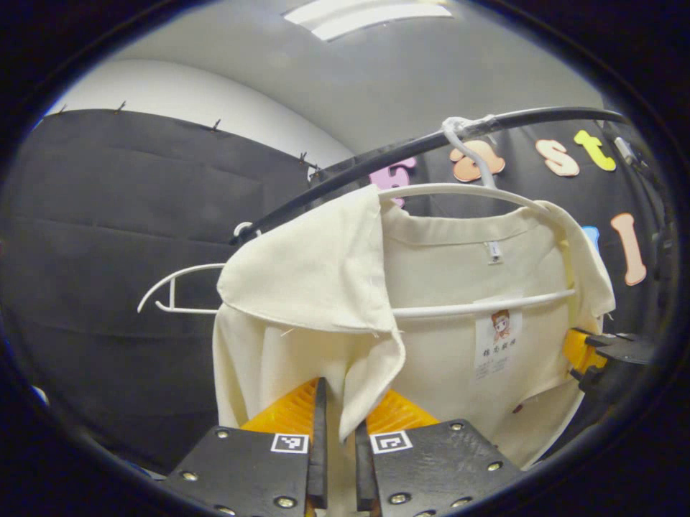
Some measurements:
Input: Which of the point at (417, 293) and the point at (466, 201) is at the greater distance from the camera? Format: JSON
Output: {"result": "point at (466, 201)"}
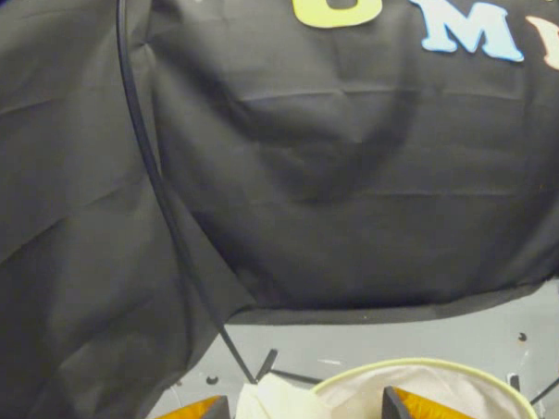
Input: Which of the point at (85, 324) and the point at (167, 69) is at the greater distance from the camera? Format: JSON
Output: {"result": "point at (167, 69)"}
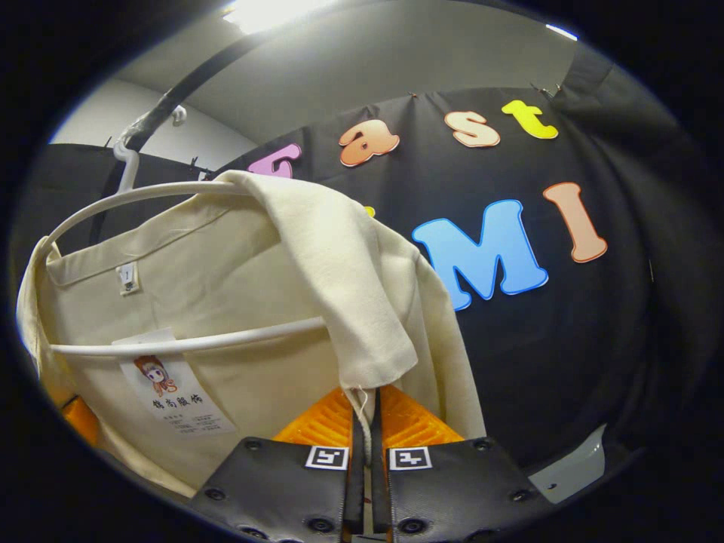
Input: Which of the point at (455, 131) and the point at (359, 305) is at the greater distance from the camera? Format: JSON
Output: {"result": "point at (455, 131)"}
